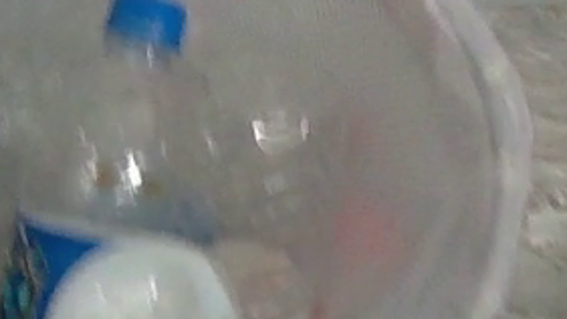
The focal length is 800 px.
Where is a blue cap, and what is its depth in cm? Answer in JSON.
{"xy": [142, 17], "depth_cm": 30.5}
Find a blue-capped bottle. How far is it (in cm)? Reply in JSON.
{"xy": [116, 164], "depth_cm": 29.9}
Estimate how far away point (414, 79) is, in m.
0.292
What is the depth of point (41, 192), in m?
0.296
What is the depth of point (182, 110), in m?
0.312
